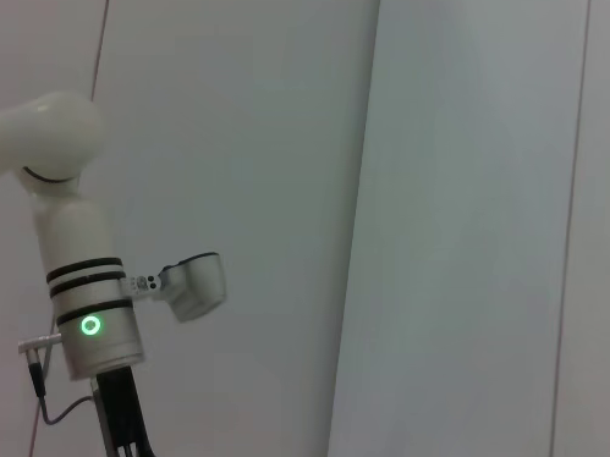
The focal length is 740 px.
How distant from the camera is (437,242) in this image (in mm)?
830

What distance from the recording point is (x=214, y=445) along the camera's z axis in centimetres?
100.3

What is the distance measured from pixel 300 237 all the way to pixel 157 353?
0.810 ft

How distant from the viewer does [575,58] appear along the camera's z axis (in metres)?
0.680

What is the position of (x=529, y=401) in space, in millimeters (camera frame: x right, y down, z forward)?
(211, 162, 692)

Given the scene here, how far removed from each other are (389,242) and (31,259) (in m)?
0.430

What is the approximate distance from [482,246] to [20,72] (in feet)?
1.854

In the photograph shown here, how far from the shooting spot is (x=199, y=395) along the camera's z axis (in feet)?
3.256

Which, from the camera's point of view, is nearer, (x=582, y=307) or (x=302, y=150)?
(x=582, y=307)

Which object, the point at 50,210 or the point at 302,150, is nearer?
the point at 50,210

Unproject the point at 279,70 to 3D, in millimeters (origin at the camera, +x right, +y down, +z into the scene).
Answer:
(-35, -219, 1023)

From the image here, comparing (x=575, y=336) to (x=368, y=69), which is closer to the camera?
(x=575, y=336)

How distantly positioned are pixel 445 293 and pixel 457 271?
3.0 cm

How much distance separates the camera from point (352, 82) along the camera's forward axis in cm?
107.5

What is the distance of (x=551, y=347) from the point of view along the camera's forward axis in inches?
26.47

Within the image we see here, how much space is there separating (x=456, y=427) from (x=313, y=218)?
382mm

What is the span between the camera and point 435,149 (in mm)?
856

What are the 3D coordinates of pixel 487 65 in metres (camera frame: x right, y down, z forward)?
(0.197, -0.177, 0.794)

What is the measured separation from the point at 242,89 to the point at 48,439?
1.656 ft

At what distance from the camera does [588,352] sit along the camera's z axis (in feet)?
2.073

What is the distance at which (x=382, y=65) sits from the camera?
98.9 centimetres
